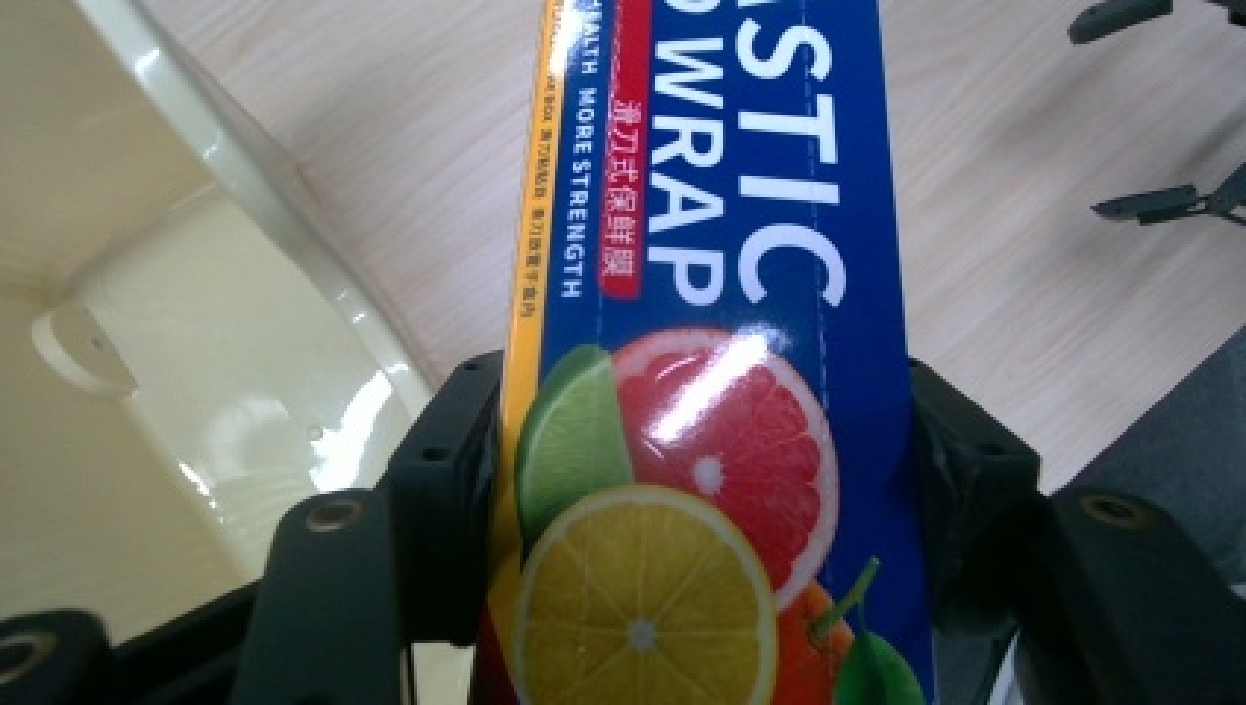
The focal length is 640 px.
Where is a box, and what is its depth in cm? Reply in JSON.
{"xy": [706, 536], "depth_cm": 7.8}
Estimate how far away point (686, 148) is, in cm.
9.5
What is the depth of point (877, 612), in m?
0.078
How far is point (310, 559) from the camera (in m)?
0.061
